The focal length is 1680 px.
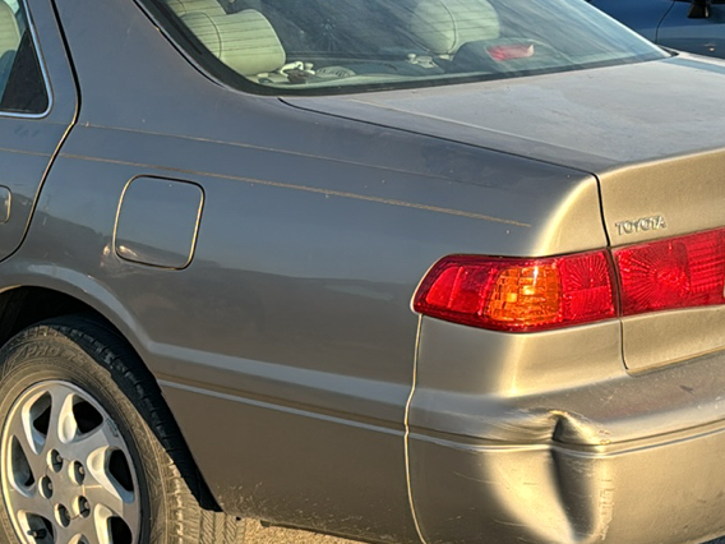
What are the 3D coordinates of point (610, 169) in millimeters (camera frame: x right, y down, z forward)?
(441, -184, 3079)

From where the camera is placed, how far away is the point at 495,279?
9.85 ft

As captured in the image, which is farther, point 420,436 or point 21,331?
point 21,331

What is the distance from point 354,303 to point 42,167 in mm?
847

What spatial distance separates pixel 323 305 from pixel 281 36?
83 centimetres

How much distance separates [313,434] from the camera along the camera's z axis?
318 cm

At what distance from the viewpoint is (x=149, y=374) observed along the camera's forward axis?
3415 mm

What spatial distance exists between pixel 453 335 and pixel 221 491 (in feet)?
2.11

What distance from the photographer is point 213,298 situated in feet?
10.6

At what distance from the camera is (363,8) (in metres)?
3.93

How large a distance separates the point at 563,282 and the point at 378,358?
0.36 meters

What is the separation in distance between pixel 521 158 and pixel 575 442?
0.52 metres

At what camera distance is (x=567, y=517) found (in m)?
3.08

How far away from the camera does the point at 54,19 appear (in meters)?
3.72

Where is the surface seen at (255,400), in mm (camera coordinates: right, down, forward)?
(-205, 246, 3223)

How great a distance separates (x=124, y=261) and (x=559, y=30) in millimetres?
1455

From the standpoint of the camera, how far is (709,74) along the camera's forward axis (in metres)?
4.02

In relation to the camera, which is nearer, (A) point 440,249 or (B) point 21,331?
(A) point 440,249

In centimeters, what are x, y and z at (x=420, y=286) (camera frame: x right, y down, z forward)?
(10, 3, 304)

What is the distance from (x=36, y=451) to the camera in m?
3.66
